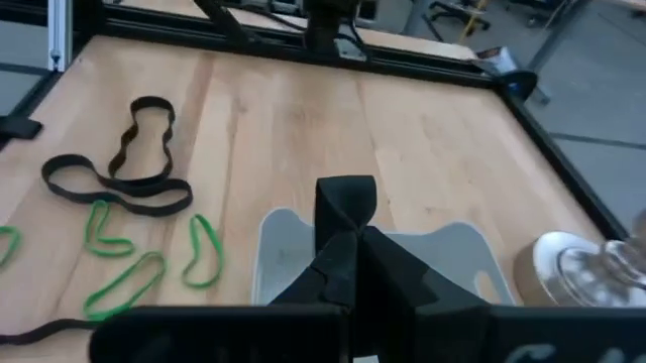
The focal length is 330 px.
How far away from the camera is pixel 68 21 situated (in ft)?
1.403

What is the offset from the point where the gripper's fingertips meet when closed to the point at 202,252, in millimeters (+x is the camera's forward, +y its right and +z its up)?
(193, -124, -46)

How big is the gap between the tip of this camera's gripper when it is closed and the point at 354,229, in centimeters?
0.8

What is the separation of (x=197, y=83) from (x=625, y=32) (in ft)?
18.914

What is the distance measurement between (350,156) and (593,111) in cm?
312.5

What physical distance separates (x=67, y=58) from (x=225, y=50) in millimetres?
213

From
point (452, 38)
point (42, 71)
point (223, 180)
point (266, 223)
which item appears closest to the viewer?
point (266, 223)

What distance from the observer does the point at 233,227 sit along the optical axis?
0.326 meters

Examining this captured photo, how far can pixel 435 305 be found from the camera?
0.057 m

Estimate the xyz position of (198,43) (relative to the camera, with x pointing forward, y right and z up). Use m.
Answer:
(0.517, -0.202, 0.222)

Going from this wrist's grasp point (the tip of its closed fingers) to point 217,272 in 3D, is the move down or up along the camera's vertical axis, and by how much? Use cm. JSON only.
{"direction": "down", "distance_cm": 6.2}

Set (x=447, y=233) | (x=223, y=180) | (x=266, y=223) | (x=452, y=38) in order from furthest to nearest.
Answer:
(x=452, y=38) > (x=223, y=180) > (x=447, y=233) > (x=266, y=223)

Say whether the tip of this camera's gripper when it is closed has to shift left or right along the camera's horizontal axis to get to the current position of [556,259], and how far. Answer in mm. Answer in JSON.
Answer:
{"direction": "right", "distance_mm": 235}

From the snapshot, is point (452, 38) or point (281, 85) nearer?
point (281, 85)

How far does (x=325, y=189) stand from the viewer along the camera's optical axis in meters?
0.119

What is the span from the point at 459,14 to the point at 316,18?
3112 millimetres

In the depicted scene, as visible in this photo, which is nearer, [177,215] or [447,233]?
[447,233]

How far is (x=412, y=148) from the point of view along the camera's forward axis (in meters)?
0.469

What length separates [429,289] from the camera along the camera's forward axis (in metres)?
0.063

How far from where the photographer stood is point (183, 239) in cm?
30.7

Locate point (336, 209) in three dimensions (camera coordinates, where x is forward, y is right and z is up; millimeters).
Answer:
(112, 4, -9)

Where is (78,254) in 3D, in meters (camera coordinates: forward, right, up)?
(0.277, -0.212, -0.061)

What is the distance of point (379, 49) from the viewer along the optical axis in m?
0.611

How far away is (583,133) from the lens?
237.1 cm

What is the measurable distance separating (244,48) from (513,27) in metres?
3.731

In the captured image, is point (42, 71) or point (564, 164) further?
point (564, 164)

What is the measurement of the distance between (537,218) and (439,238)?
0.715ft
